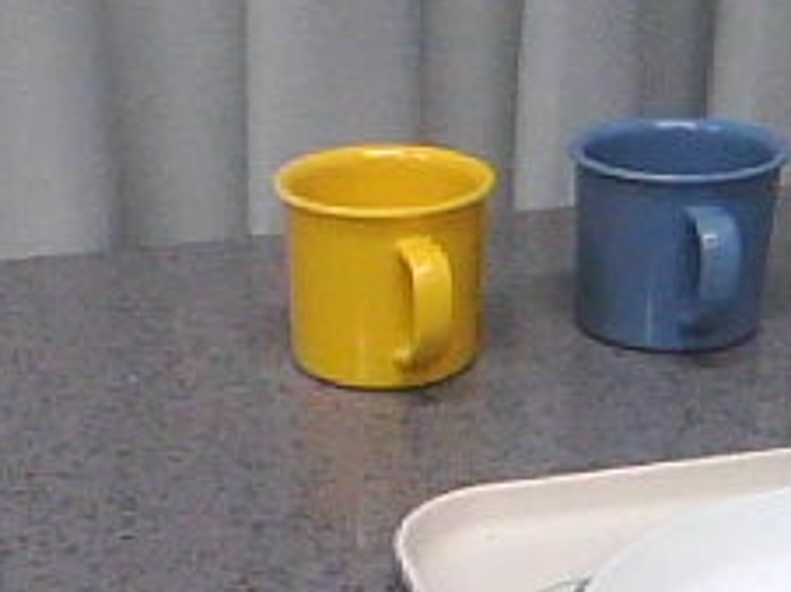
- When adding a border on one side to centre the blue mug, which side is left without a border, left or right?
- left
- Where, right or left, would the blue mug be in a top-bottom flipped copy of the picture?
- right
